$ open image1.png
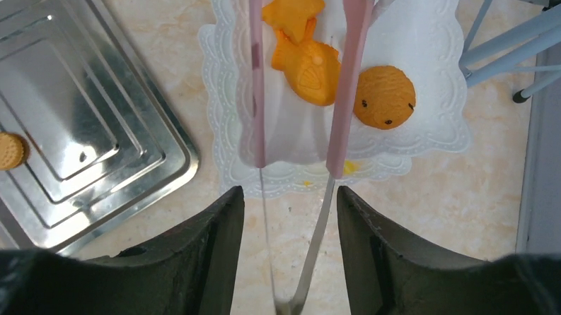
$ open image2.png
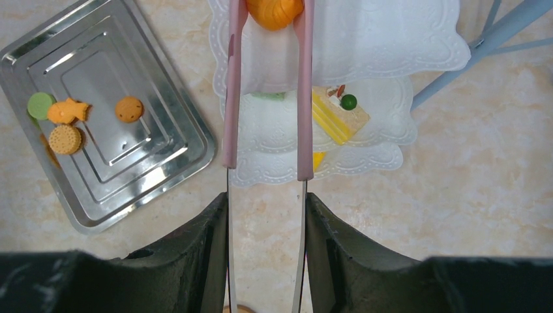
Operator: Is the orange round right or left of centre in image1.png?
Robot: right
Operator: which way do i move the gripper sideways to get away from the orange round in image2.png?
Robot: right
